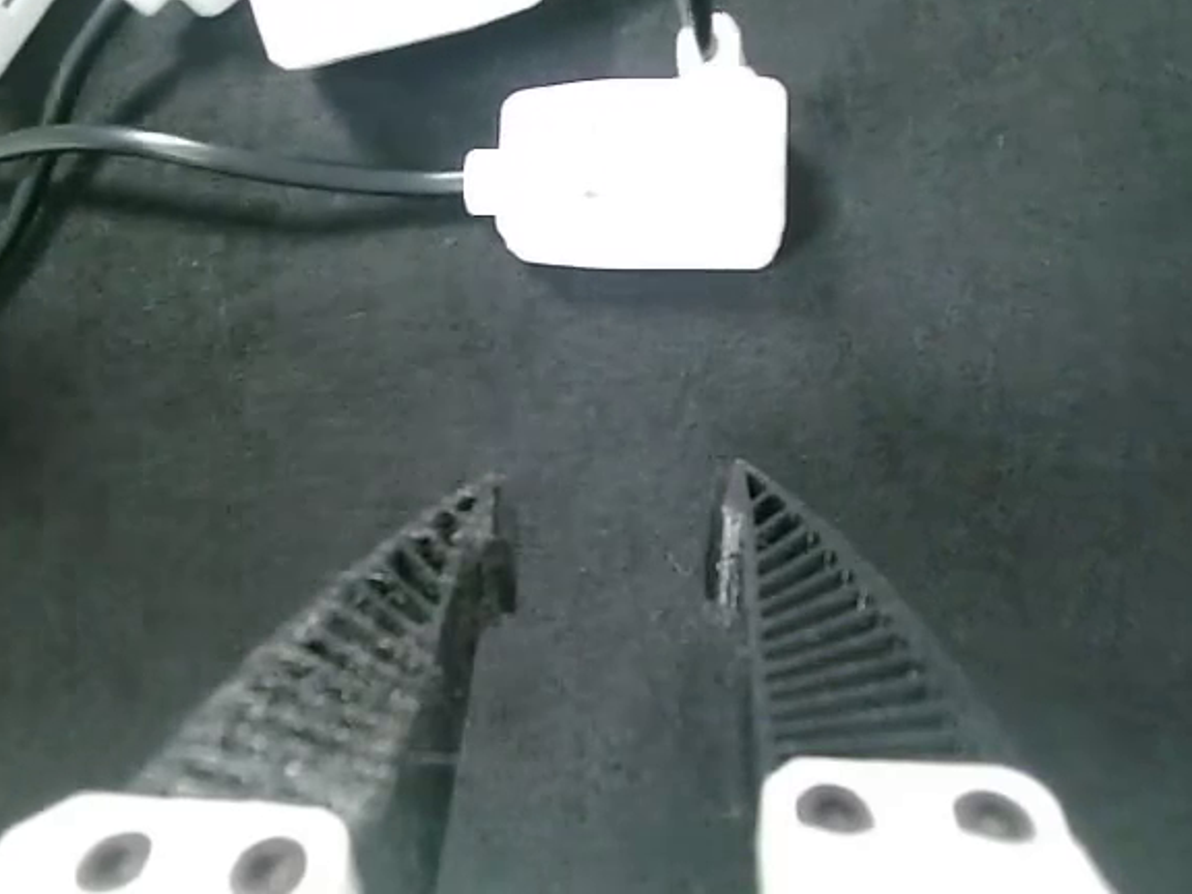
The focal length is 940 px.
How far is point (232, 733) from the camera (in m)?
0.09
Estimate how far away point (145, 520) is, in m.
0.18
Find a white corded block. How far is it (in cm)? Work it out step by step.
Location: (640, 174)
Endpoints: (499, 142), (787, 142)
Apparent span = 787 − 499 = 288 px
True span ≈ 4.9 cm
Distance from the camera = focal length × true span / apparent span = 940 × 4.9 / 288 = 16.0 cm
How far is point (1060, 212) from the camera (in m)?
0.17
